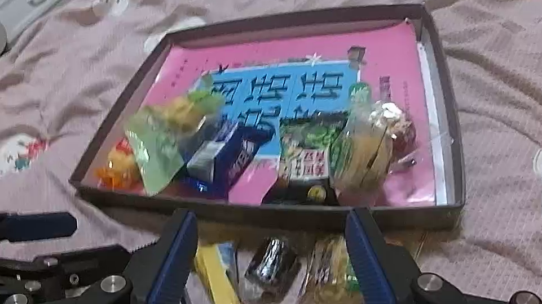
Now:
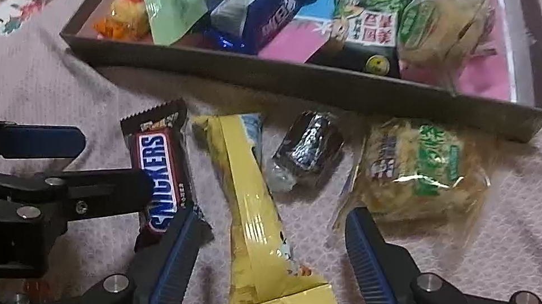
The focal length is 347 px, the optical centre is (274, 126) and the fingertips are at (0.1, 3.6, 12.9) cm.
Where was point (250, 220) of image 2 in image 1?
out of view
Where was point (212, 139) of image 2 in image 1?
[197, 265]
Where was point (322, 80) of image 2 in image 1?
[276, 213]
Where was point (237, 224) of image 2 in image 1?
out of view
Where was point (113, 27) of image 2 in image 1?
[111, 176]
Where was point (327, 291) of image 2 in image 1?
out of view
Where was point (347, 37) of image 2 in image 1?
[290, 175]
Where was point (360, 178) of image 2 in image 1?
[310, 282]
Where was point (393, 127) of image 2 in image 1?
[330, 242]
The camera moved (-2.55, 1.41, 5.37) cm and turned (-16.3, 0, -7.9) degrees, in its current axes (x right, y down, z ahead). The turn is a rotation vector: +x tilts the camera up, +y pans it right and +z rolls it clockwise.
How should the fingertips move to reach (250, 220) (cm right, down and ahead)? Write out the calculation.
Match in image 1: out of view, so can't triangulate
Estimated depth ~ 12.4 cm
Right of the camera = (x - centre x) * depth / focal length = (250 - 274) * 12.4 / 347 = -0.9 cm
Down from the camera = (y - centre y) * depth / focal length = (220 - 126) * 12.4 / 347 = 3.4 cm
From the fingertips = (right, down, depth) - fingertips = (-0.9, 3.4, 12.4) - (0.1, 3.6, 12.9) = (-1.0, -0.2, -0.5) cm
If I closed now, would that point be between the fingertips? yes
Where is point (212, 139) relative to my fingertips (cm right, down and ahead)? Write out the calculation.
Match in image 1: (197, 265)
Lens distortion: too large to triangulate
Estimated depth ~ 16.0 cm
Right of the camera = (x - centre x) * depth / focal length = (212 - 274) * 16.0 / 347 = -2.9 cm
Down from the camera = (y - centre y) * depth / focal length = (139 - 126) * 16.0 / 347 = 0.6 cm
From the fingertips = (right, down, depth) - fingertips = (-2.9, 0.6, 16.0) - (0.1, 3.6, 12.9) = (-3.0, -3.0, 3.1) cm
If I closed now, would that point be between the fingertips? no
